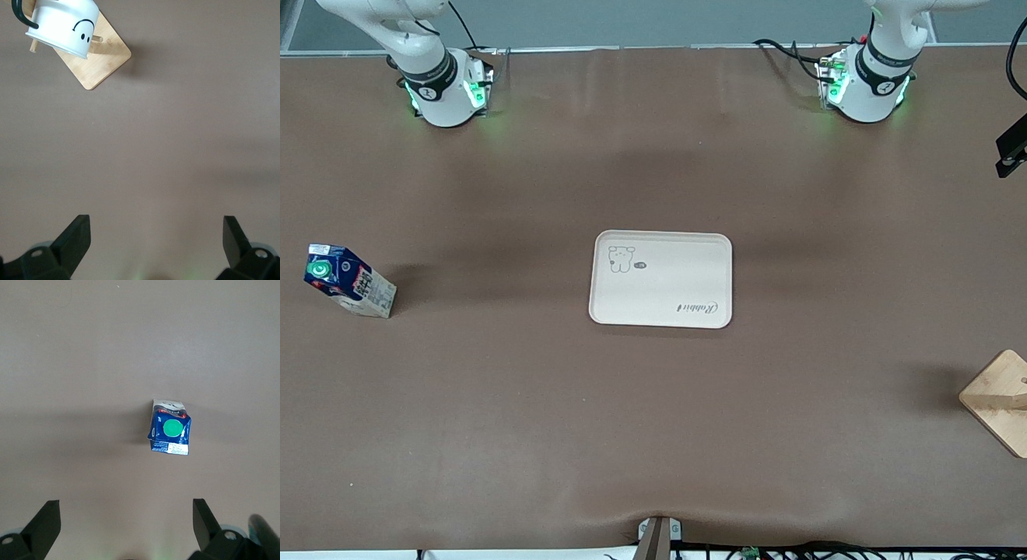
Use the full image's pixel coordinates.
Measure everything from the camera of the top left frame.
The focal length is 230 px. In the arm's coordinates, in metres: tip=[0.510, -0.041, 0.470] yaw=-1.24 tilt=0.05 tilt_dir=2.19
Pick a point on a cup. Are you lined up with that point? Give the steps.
Cup: pixel (65, 27)
Going straight down, the gripper lands at: (176, 146)
Offset right in the picture ≈ -0.153 m
Offset up in the picture ≈ 0.219 m
Picture right, in the arm's axes = (cos(yaw), sin(yaw)) = (cos(-1.24), sin(-1.24)) = (0.325, -0.946)
Picture up, in the arm's axes = (-sin(yaw), cos(yaw)) = (0.946, 0.325)
Move = offset right × picture right + offset up × picture up = -0.153 × (0.325, -0.946) + 0.219 × (0.946, 0.325) = (0.157, 0.216) m
Target = tip + move = (0.510, -0.041) + (0.157, 0.216) = (0.667, 0.175) m
Distance to move = √(0.157² + 0.216²) = 0.267 m
Lined up (within 0.02 m)? 0.267 ≥ 0.02, so no
